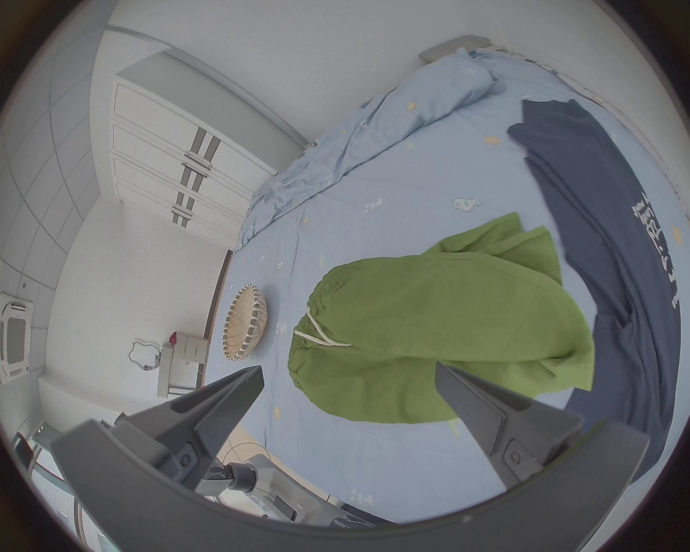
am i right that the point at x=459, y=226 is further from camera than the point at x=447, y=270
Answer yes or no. yes
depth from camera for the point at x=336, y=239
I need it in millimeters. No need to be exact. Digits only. 504
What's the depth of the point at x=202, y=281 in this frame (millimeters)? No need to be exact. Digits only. 2672
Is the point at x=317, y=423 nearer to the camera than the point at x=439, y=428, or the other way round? point at x=439, y=428
